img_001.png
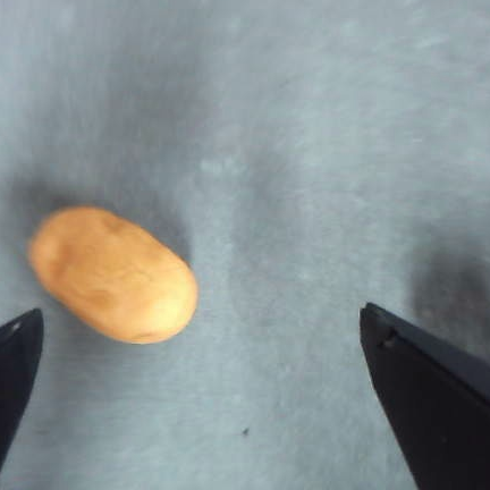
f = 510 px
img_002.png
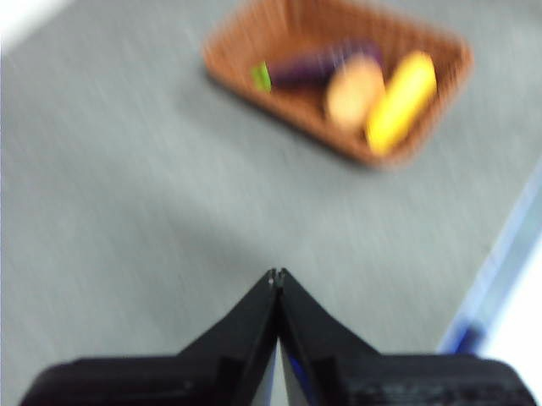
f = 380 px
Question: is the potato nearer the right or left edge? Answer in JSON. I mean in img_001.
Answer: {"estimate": "left"}

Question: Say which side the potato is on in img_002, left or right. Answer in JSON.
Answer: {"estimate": "right"}

